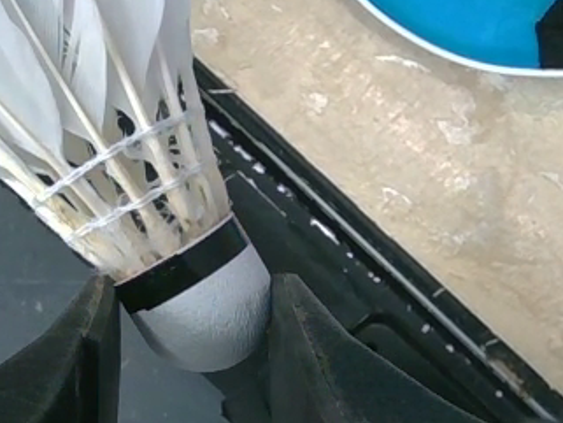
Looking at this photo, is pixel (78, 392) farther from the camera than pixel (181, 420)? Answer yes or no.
no
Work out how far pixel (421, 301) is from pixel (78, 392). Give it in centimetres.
around 29.7 cm
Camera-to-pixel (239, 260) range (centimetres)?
around 13.5 cm
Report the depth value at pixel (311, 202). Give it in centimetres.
around 36.2 cm
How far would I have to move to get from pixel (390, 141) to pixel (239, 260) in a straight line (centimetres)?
around 21.8 cm
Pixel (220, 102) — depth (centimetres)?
around 35.3 cm
